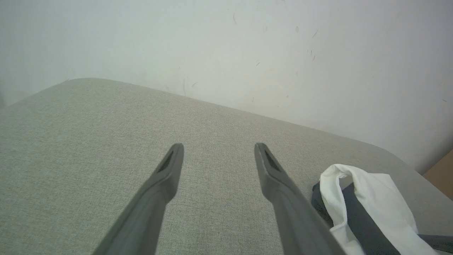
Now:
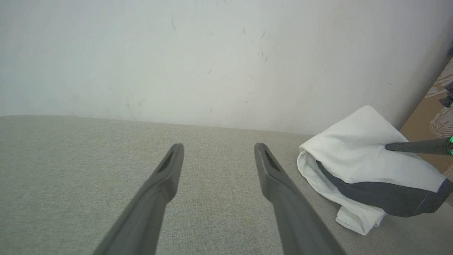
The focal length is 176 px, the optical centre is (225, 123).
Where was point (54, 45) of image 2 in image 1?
[136, 27]
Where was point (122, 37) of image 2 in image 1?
[190, 26]
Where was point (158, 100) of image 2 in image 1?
[209, 84]
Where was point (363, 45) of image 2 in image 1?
[419, 57]
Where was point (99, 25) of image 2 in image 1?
[174, 14]
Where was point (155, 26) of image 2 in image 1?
[218, 19]
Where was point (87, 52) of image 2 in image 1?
[161, 36]
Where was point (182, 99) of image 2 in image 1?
[229, 86]
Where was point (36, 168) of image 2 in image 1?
[126, 114]
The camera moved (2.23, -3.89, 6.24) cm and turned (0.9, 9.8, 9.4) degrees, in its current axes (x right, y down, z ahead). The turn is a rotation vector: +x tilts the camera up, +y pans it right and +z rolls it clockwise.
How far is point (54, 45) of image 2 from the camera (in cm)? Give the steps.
Match in image 1: (136, 27)
Lens distortion: too large to triangulate
Estimated depth: about 41.8 cm
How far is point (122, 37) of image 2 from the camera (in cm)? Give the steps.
Match in image 1: (190, 26)
Lens distortion: small
With the camera's turn undone = (190, 26) rotated by (-0.9, -9.8, -9.4) degrees = (142, 34)
Shift in x = 142 - 122 = 20 px
Pixels from centre = 142 - 225 = -83 px
Depth = (focal length * move right - pixels from centre * move ahead) / shift = (176 * 2.23 - (-83) * 6.24) / 20 = (392.48 - (-517.92)) / 20 = 910.4 / 20 = 45.5 cm
